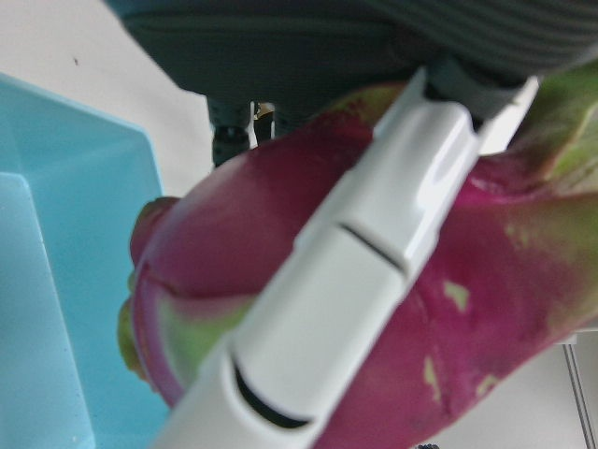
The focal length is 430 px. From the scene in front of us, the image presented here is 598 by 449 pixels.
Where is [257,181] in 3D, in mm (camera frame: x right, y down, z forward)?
(-9, -9, 94)

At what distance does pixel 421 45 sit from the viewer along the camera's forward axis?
7.8 centimetres

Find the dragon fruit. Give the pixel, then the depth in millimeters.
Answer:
(467, 337), 87 millimeters

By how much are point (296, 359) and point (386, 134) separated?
0.04m

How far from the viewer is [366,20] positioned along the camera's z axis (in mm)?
74

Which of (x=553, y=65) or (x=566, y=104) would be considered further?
(x=566, y=104)

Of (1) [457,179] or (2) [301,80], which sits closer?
(1) [457,179]

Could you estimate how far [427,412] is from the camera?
0.09 metres

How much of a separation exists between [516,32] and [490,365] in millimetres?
63

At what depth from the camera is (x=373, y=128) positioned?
93mm

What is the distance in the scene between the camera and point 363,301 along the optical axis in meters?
0.06

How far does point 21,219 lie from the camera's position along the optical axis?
31.9cm

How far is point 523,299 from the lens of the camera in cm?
8.8

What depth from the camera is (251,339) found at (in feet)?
0.21

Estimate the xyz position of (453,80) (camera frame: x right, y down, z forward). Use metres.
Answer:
(0.025, -0.023, 0.071)

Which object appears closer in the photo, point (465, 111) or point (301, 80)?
point (465, 111)

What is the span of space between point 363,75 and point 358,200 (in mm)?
36

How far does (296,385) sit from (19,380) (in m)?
0.30
